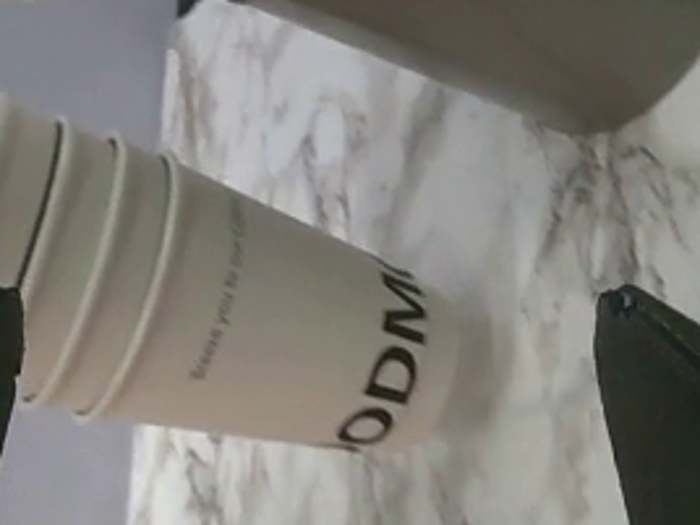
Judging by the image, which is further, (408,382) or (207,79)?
(207,79)

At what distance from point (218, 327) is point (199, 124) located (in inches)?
15.29

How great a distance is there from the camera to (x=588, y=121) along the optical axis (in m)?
0.346

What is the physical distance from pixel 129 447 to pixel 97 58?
0.269 meters

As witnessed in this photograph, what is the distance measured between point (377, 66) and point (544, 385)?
199mm

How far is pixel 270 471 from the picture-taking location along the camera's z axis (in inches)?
19.11

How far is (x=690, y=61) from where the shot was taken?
32.4cm

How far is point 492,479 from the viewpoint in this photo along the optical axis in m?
0.361

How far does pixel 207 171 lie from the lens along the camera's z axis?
2.055 ft

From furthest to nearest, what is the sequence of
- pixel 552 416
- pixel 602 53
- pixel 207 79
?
1. pixel 207 79
2. pixel 552 416
3. pixel 602 53

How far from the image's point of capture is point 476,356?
15.09 inches

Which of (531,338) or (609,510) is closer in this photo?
(609,510)

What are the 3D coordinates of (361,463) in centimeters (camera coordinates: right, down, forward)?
(0.5, 8.2, 42.8)

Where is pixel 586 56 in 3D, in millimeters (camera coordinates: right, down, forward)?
(73, -64, 314)

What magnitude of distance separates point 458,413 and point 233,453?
0.560 feet

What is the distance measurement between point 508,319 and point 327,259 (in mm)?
88

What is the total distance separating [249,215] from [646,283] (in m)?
0.127

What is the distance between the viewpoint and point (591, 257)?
0.345 metres

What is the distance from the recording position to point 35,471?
59.4cm

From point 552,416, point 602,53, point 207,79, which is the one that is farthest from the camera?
point 207,79

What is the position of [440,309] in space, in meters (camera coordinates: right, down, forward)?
(0.030, 0.015, 0.345)

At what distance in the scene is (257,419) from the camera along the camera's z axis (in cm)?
31.3
